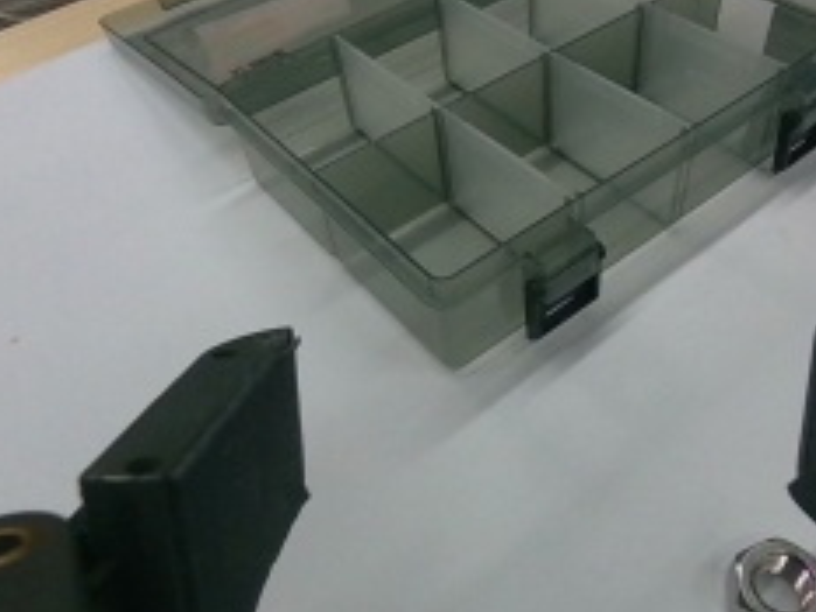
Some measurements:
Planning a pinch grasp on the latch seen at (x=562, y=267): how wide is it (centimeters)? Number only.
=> 2.8
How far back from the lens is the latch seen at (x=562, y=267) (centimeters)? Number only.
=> 21.2
